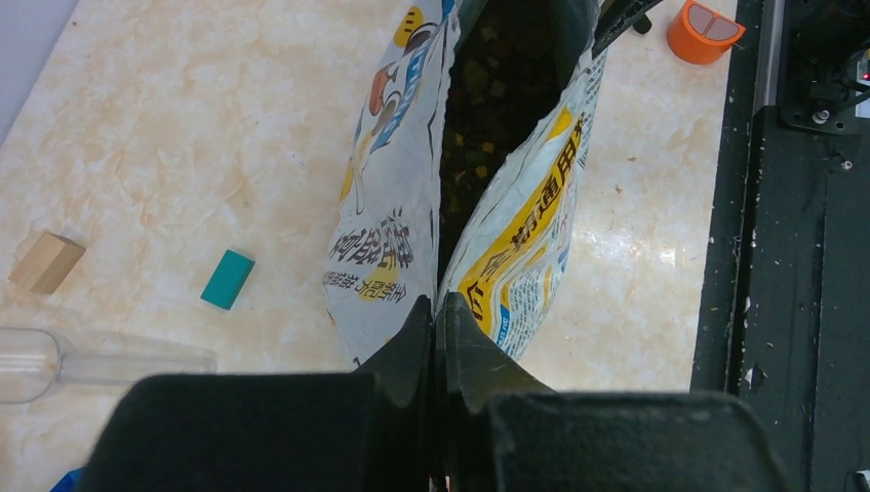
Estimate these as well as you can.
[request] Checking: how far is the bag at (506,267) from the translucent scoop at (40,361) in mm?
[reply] Estimated: 430 millimeters.
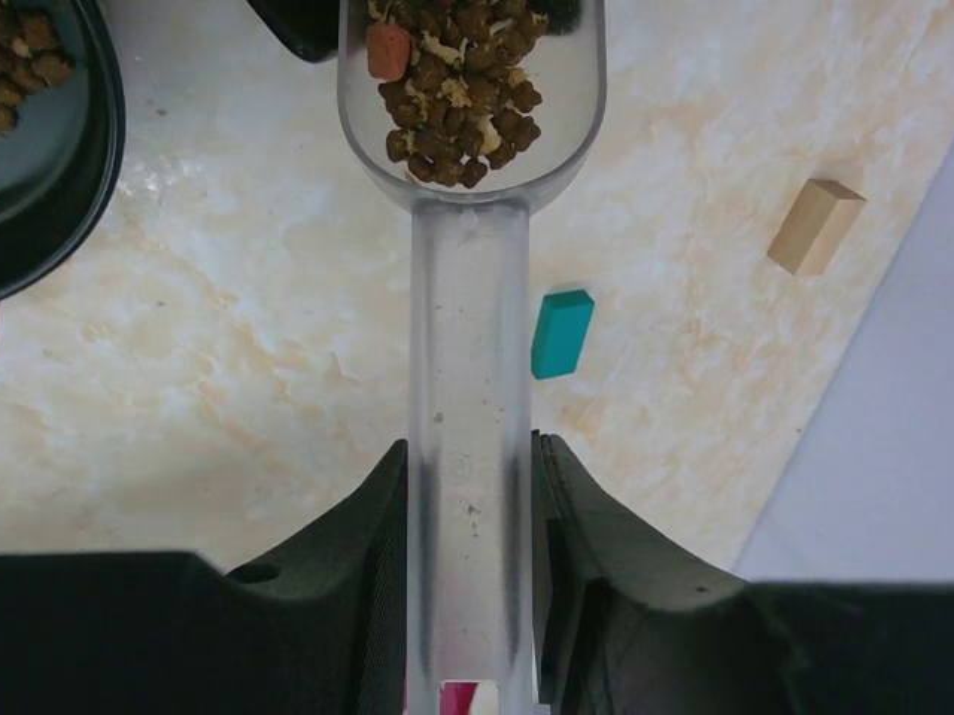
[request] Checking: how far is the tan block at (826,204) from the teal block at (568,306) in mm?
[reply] Estimated: 159 millimeters.
